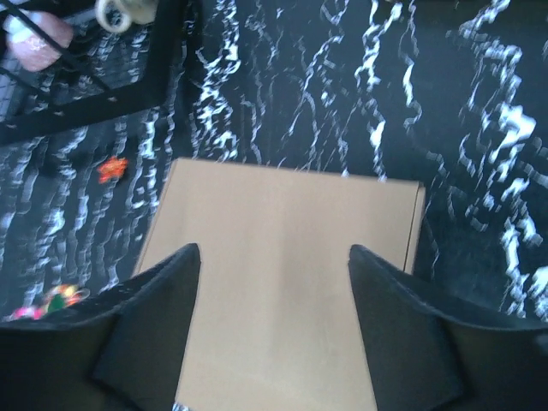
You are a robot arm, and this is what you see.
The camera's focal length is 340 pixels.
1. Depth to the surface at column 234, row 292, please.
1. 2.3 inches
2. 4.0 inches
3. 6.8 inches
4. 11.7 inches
4
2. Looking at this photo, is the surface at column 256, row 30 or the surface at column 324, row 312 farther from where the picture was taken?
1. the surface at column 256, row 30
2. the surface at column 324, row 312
1
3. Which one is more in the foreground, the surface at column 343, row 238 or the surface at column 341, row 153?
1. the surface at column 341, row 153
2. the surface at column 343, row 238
2
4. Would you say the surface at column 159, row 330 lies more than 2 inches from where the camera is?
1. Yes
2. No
1
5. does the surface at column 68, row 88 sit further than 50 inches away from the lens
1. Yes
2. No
2
